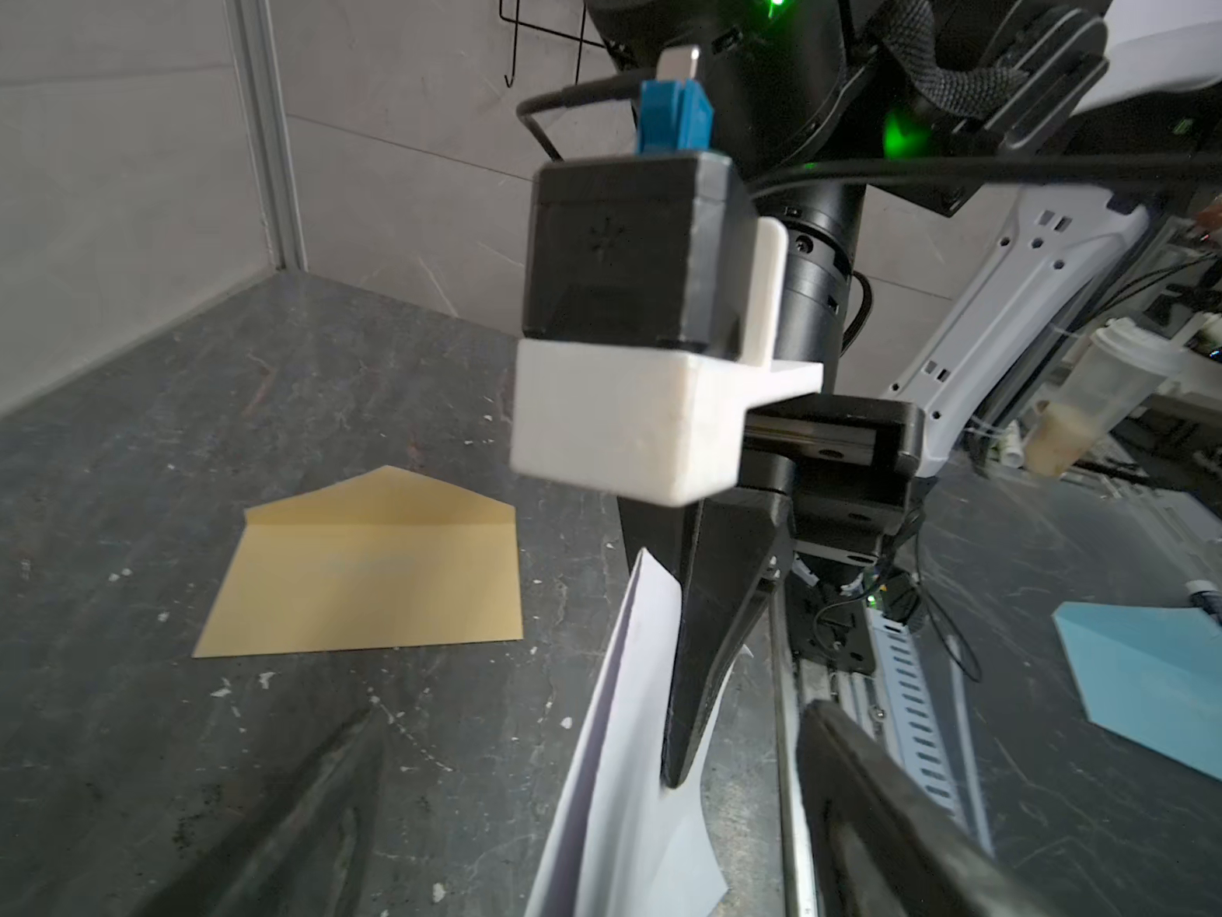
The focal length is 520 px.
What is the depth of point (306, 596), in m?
0.393
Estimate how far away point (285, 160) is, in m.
0.719
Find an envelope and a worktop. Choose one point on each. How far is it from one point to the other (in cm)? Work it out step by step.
Envelope: pixel (373, 582), depth: about 41.4 cm
Worktop: pixel (50, 646), depth: about 33.6 cm
Difference across the image: about 17.7 cm
Depth difference = 41.4 - 33.6 = 7.8 cm
Total distance = sqrt(difference across the image^2 + depth difference^2) = sqrt(17.7^2 + 7.8^2) = 19.3 cm
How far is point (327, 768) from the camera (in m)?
0.076
